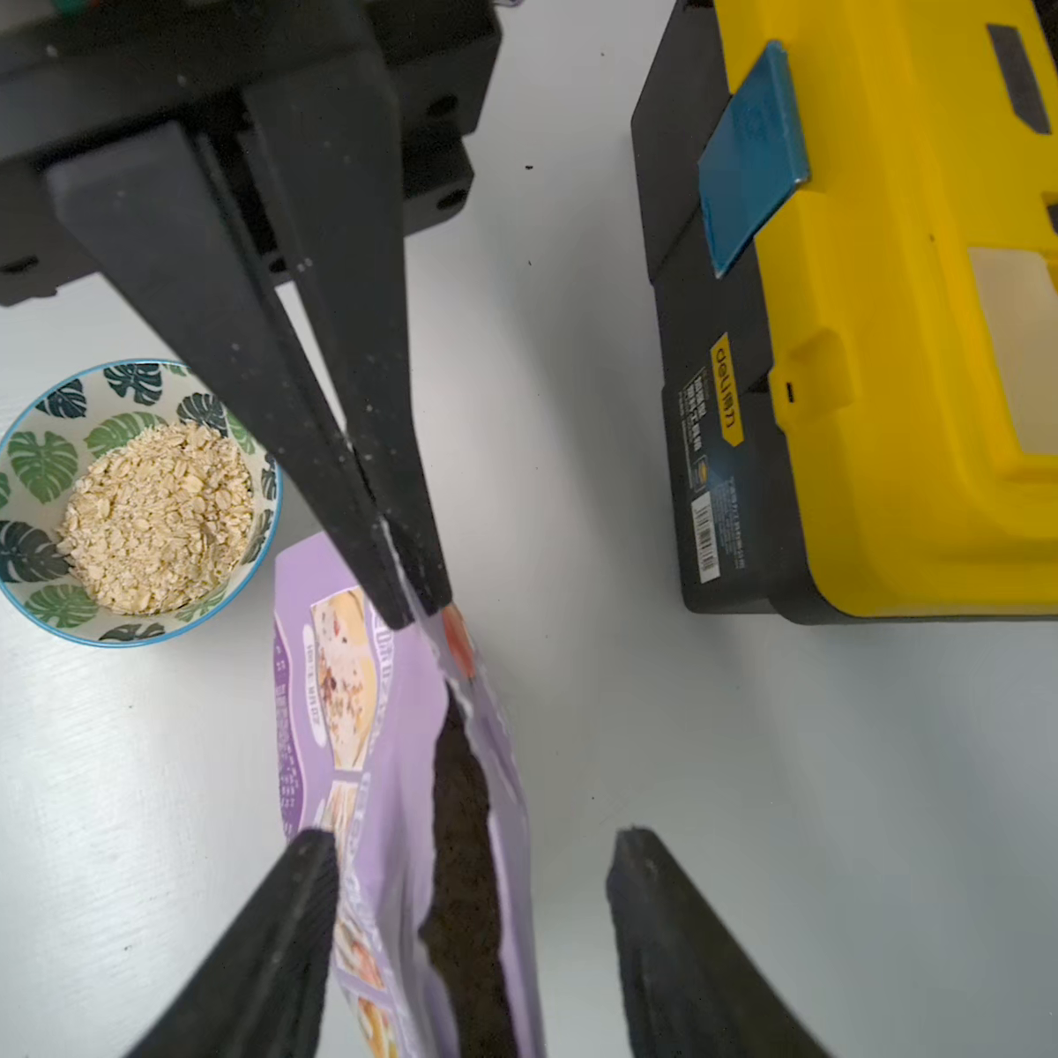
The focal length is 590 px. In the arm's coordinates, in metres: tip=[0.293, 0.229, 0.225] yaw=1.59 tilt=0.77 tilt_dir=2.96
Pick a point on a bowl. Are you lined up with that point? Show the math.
Bowl: at (120, 398)
Going straight down, the gripper lands at: (394, 756)
Gap right in the image ≈ -0.139 m
Gap up in the image ≈ 0.152 m
Image right, in the arm's axes = (cos(yaw), sin(yaw)) = (cos(1.59), sin(1.59)) = (-0.019, 1.000)
Image up, in the arm's axes = (-sin(yaw), cos(yaw)) = (-1.000, -0.019)
Move = gap right · image right + gap up · image up = -0.139 · (-0.019, 1.000) + 0.152 · (-1.000, -0.019) = (-0.149, -0.142) m
Goal = tip + move = (0.293, 0.229) + (-0.149, -0.142) = (0.144, 0.087) m
Distance to move = √((-0.149)² + (-0.142)²) = 0.206 m
Lined up (within 0.02 m)? 0.206 ≥ 0.02, so no
